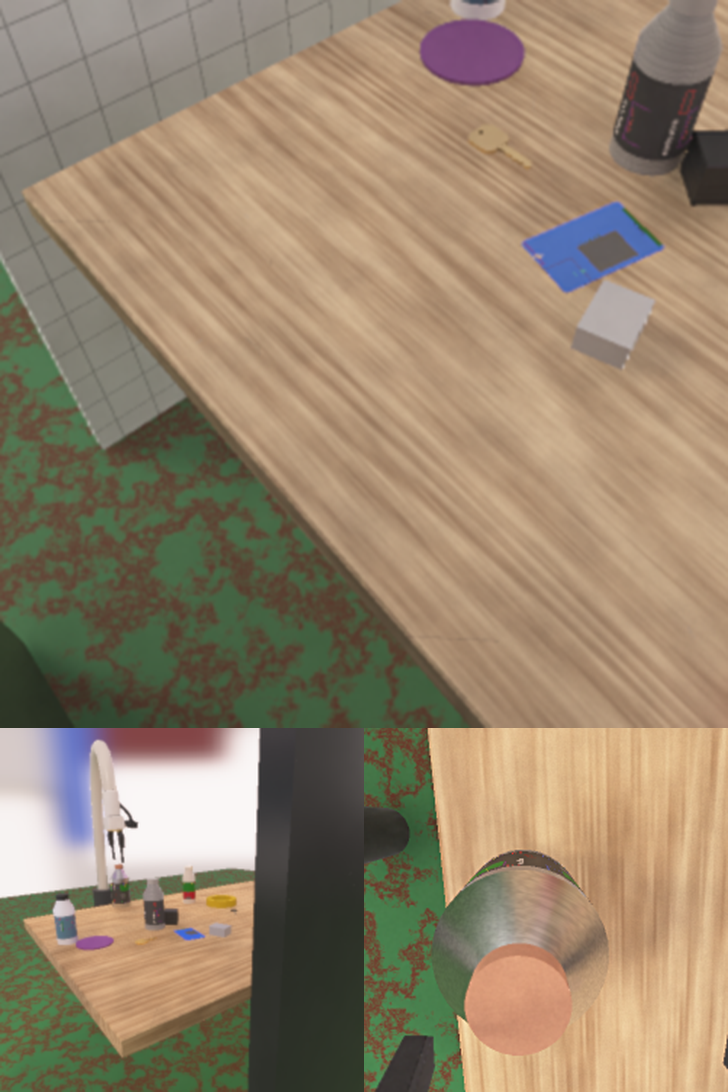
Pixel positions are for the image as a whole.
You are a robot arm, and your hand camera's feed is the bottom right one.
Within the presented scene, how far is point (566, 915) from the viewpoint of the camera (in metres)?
0.16

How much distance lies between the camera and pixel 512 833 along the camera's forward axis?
26.4 centimetres

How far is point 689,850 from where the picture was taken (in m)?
0.27

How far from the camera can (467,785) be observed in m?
0.26

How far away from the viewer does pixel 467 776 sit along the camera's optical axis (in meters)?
0.26

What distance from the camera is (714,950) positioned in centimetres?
28.3

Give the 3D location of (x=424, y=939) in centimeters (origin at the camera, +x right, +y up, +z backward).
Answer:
(-24.5, -6.0, -92.3)

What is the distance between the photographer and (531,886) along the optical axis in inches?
6.29

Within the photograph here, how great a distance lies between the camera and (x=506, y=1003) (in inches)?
5.01

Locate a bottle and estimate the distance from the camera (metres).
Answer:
[519,975], 0.126 metres
